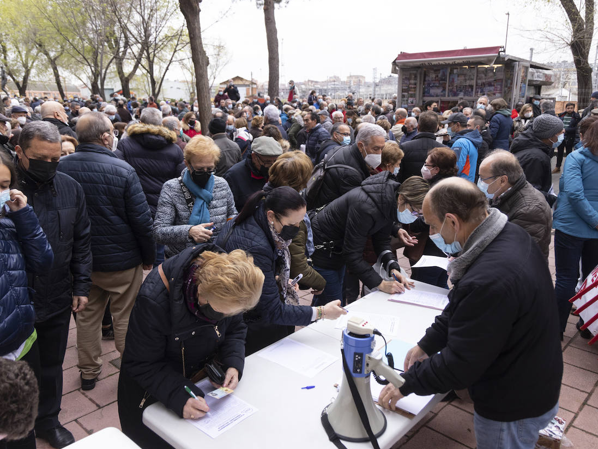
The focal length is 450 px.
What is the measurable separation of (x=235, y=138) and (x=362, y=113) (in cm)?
563

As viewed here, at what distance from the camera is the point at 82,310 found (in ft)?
10.3

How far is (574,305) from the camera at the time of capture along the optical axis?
13.6 feet

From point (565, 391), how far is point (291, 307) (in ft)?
7.42

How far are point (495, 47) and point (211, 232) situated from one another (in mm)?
12492

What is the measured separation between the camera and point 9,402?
110 cm

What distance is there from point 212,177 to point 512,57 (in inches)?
488

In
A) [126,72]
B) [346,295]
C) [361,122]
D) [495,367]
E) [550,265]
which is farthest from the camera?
[126,72]

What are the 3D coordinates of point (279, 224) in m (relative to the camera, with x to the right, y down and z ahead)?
(-0.10, 0.00, 2.33)

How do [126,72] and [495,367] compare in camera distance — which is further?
[126,72]

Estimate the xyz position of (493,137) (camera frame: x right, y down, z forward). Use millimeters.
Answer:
(3550, -1580, 8177)

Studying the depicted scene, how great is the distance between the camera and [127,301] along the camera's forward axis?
10.8 feet

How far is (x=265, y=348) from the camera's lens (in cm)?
232

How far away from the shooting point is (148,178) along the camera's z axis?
162 inches

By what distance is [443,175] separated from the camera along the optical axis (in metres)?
3.45

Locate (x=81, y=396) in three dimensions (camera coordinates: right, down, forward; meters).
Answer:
(-1.53, 1.21, 3.11)

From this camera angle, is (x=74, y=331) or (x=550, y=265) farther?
(x=550, y=265)

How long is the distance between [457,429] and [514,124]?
8.76 metres

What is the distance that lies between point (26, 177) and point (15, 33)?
1378 inches

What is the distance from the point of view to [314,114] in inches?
309

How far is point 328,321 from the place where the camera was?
261cm

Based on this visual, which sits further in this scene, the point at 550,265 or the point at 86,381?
the point at 550,265

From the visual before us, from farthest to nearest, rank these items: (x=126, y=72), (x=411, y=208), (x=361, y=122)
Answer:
(x=126, y=72) → (x=361, y=122) → (x=411, y=208)
